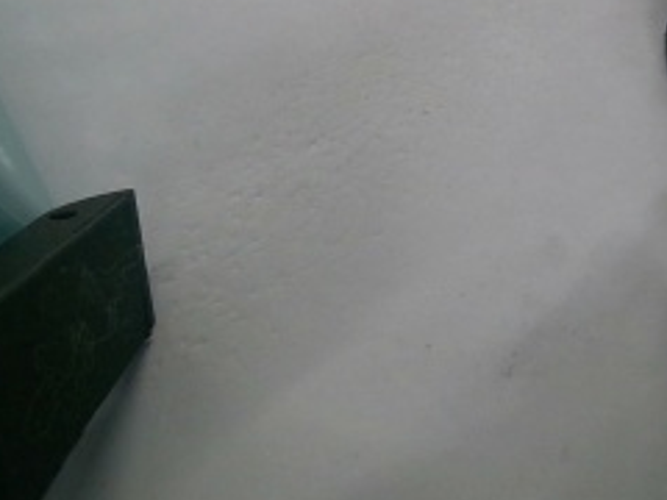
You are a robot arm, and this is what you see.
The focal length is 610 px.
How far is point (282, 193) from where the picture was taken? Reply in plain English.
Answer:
The range from the camera to point (282, 193) is 0.109 m.
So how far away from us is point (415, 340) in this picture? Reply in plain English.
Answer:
Point (415, 340) has a depth from the camera of 0.097 m.
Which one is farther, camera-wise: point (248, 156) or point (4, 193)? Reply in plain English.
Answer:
Ranking point (248, 156) and point (4, 193) by depth, the farther comes out as point (248, 156).
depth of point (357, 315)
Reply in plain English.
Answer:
The range from the camera to point (357, 315) is 0.099 m.
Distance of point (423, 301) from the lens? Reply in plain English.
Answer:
In camera coordinates, point (423, 301) has a depth of 0.099 m.
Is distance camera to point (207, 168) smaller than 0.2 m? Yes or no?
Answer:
yes
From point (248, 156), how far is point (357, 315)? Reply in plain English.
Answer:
The vector from point (248, 156) to point (357, 315) has a length of 0.036 m.
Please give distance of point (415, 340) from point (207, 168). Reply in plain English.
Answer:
The direct distance between point (415, 340) and point (207, 168) works out to 0.049 m.
